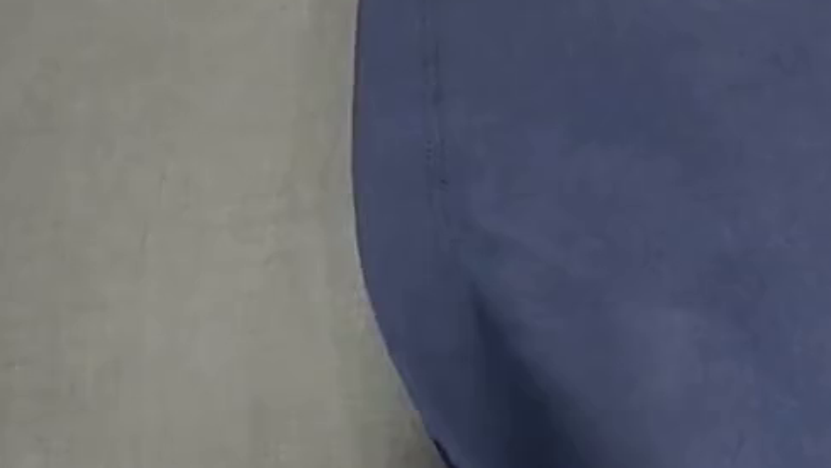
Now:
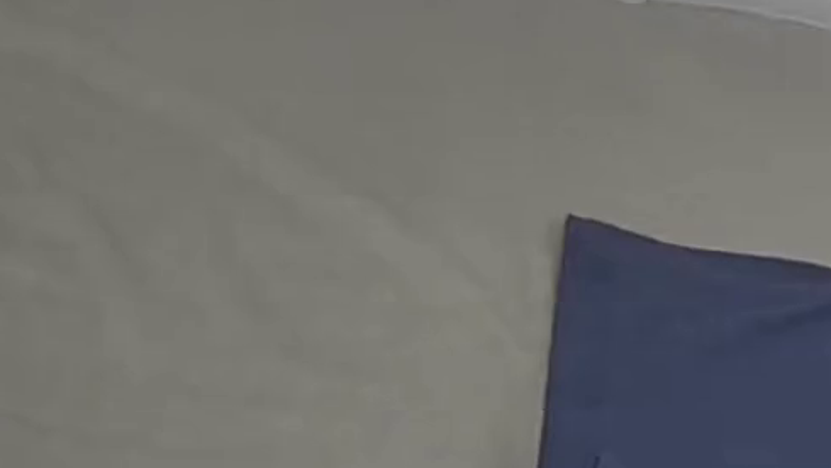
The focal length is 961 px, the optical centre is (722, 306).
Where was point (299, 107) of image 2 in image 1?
out of view
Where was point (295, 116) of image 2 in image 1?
out of view
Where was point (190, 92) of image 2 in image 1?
out of view
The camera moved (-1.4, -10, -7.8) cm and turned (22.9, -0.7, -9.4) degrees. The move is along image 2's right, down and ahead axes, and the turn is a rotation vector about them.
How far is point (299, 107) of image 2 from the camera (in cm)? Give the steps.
Match in image 1: out of view, so can't triangulate
Depth ≈ 62.3 cm
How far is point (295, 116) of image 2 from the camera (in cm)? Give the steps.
Match in image 1: out of view, so can't triangulate
Depth ≈ 61.2 cm
